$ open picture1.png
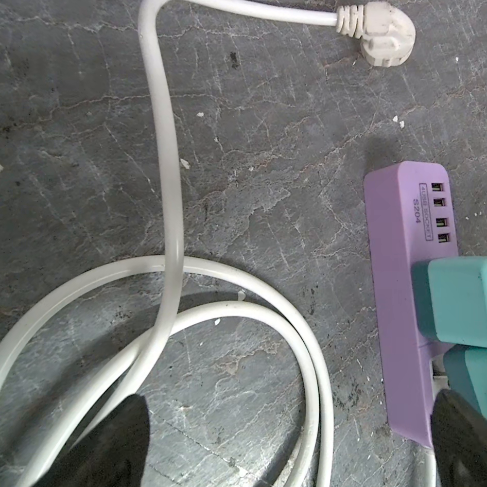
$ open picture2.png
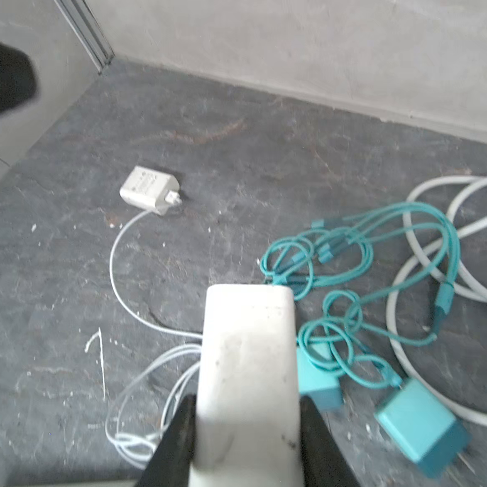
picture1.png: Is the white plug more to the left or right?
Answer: Right
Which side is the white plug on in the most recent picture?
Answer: Left
